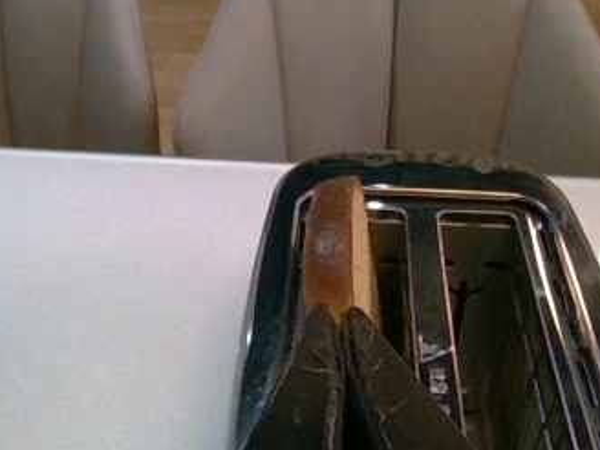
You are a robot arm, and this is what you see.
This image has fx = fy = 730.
what depth is the spot at pixel [315, 291] at
[m] Return JSON. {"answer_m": 0.265}
How far do you reckon the spot at pixel [593, 196] is from the spot at pixel [174, 438], in m? Return JSON. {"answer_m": 0.439}
How far back from the lens is the spot at pixel [555, 374], in m? Return JSON. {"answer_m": 0.289}
What's the camera depth reading for the spot at pixel [401, 280], in m? Return JSON. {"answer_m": 0.343}
Range to the spot at pixel [218, 150], in m? Return JSON. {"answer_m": 0.774}
What's the as-the-crow-flies distance from the spot at pixel [218, 150] to the spot at pixel [401, 280], in m? Return JSON. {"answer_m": 0.464}
Of the spot at pixel [593, 196] and the spot at pixel [174, 438], which has the smaller depth? Return JSON. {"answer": "spot at pixel [174, 438]"}
What depth does the camera see the spot at pixel [364, 64] at, in m? Return JSON. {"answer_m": 0.837}
